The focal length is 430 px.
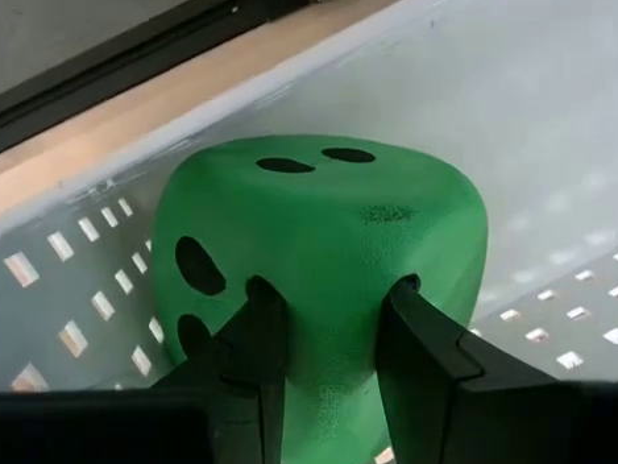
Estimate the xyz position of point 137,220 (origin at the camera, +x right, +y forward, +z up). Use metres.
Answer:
(-0.068, 0.168, 0.004)

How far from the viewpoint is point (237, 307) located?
10.6 centimetres

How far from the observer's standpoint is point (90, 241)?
0.411ft

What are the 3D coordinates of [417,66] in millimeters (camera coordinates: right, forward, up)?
(44, 174, 67)

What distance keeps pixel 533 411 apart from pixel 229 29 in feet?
0.557

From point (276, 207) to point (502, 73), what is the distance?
0.135 metres

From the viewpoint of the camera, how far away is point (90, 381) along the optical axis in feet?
0.320

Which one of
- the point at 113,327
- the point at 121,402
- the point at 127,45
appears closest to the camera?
the point at 121,402

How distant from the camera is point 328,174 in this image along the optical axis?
11.1cm

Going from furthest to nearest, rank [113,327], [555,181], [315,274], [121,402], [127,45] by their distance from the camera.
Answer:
[555,181] → [127,45] → [113,327] → [315,274] → [121,402]

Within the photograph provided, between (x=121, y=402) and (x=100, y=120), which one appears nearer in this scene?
(x=121, y=402)

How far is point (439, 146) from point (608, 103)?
78 mm

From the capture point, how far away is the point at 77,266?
0.369ft

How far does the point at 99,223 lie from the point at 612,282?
21.1 centimetres

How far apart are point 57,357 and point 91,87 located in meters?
0.121

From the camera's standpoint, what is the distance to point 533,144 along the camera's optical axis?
190mm

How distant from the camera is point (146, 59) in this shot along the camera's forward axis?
0.169 metres

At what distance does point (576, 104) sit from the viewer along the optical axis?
18.8 cm

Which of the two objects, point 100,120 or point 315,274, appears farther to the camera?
point 100,120

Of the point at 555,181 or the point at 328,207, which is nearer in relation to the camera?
the point at 328,207

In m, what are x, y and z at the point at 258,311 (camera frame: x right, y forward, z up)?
(-0.010, 0.084, -0.016)

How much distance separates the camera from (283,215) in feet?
0.309

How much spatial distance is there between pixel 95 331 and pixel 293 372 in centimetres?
5.3
